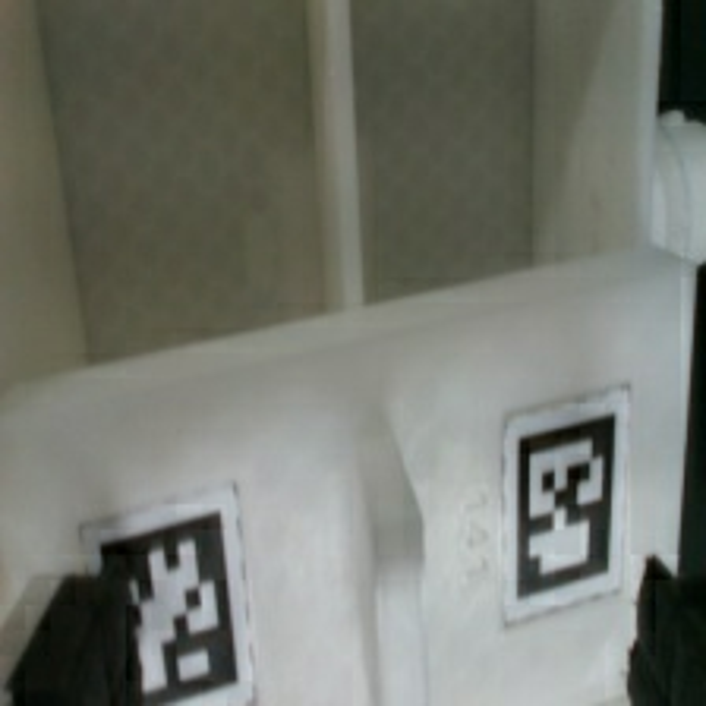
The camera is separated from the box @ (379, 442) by 9.3 cm.
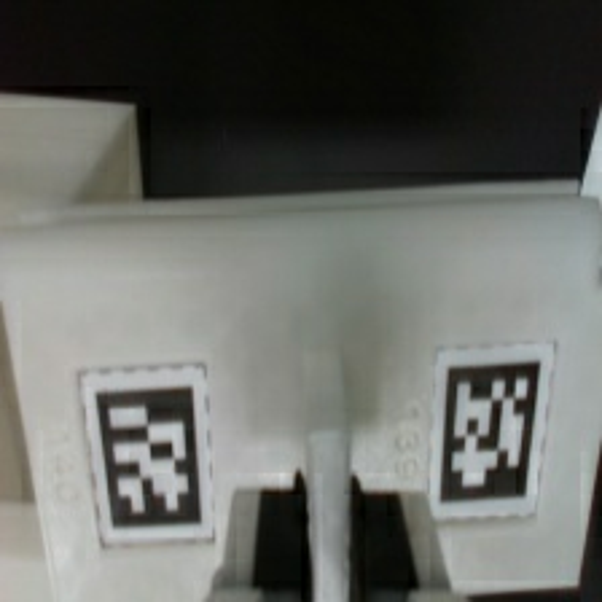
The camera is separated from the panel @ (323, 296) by 8.3 cm.
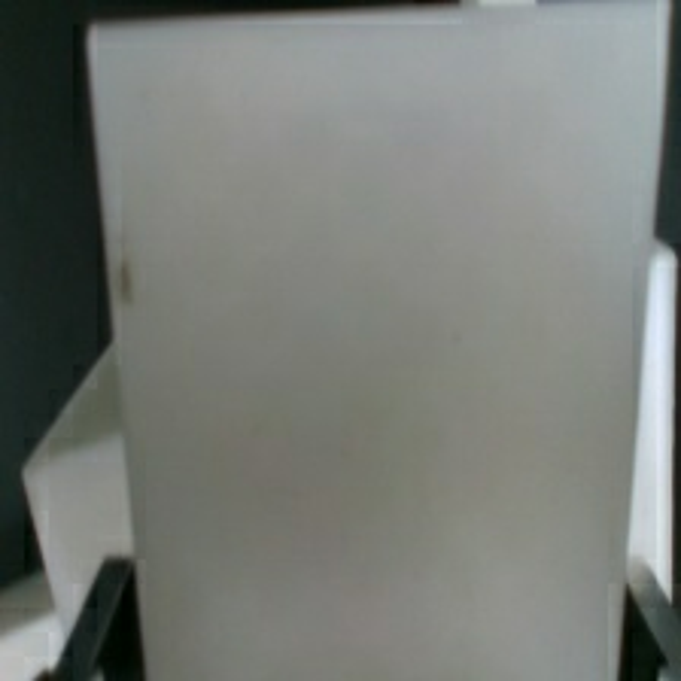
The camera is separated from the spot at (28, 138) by 21.5 cm.
